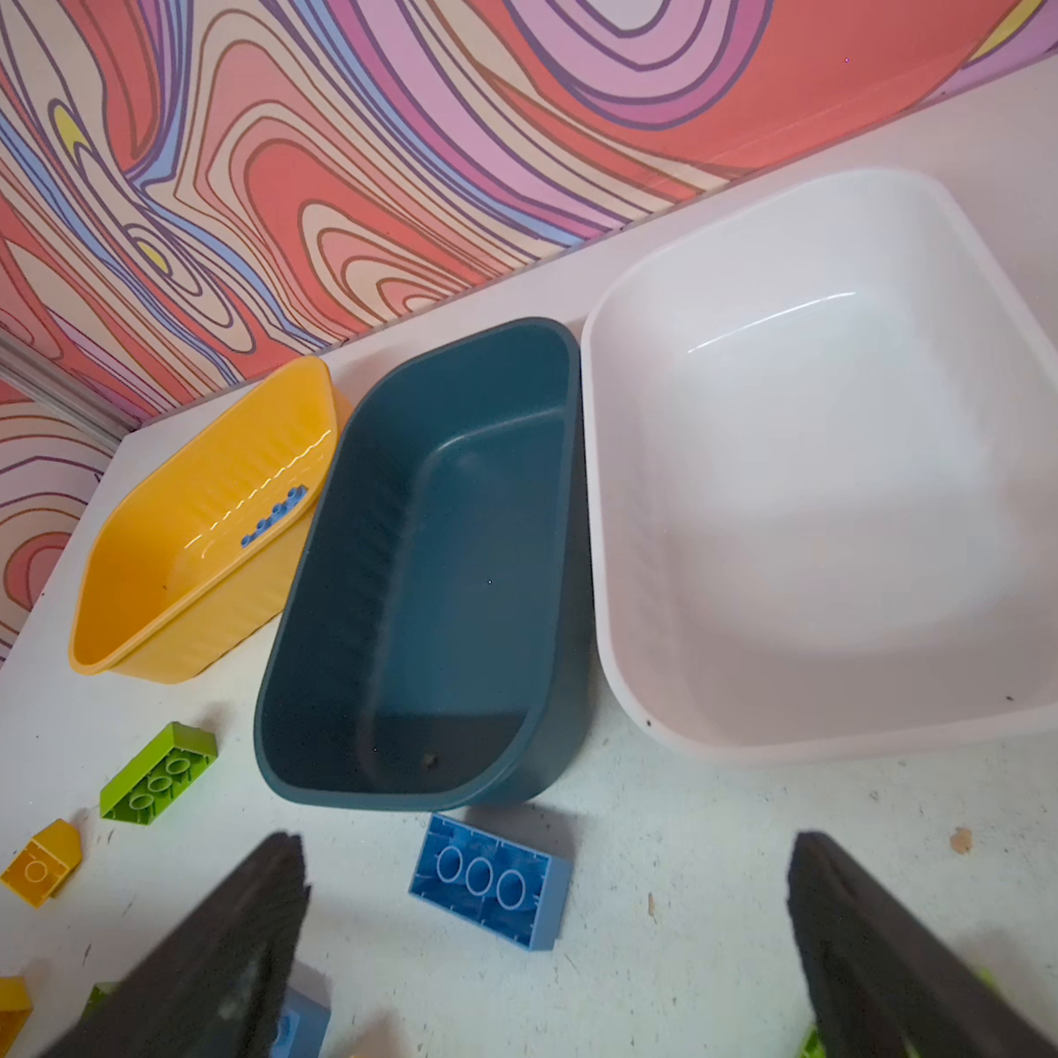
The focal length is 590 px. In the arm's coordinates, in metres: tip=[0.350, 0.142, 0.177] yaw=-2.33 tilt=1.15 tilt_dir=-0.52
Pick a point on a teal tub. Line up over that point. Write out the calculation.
Teal tub: pixel (423, 567)
Spot straight below the gripper: (747, 930)
Error right in the picture ≈ -0.159 m
Error up in the picture ≈ 0.185 m
Picture right, in the arm's axes = (cos(yaw), sin(yaw)) = (cos(-2.33), sin(-2.33)) = (-0.688, -0.725)
Picture up, in the arm's axes = (-sin(yaw), cos(yaw)) = (0.725, -0.688)
Move = error right * picture right + error up * picture up = -0.159 * (-0.688, -0.725) + 0.185 * (0.725, -0.688) = (0.244, -0.012) m
Target = tip + move = (0.350, 0.142) + (0.244, -0.012) = (0.594, 0.130) m
Length of the move = sqrt(0.244^2 + (-0.012)^2) = 0.244 m
Lined up before moving (within 0.02 m)? 0.244 >= 0.02, so no
